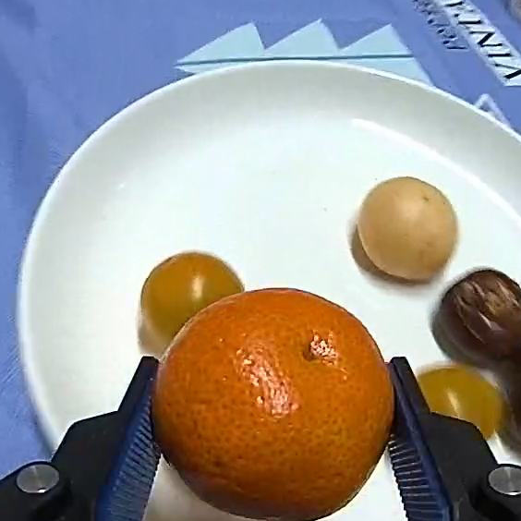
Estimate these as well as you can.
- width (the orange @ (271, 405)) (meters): 0.04
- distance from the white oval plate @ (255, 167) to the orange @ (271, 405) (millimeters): 190
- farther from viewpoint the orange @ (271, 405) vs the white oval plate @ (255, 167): white oval plate
